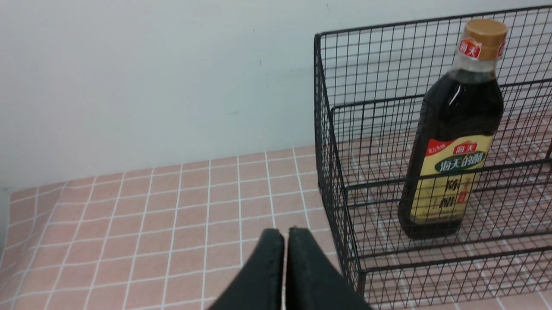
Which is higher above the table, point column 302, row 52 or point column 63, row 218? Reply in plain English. Point column 302, row 52 is higher.
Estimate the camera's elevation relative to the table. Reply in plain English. The camera is at 0.424 meters.
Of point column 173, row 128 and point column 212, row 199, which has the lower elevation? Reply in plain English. It's point column 212, row 199.
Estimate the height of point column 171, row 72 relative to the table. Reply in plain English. It's 0.172 meters up.
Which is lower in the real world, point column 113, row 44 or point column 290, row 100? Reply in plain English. It's point column 290, row 100.
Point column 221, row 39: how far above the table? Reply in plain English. It's 0.210 meters up.
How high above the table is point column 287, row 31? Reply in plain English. It's 0.210 meters up.
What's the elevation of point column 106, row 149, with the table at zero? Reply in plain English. Its height is 0.051 meters.
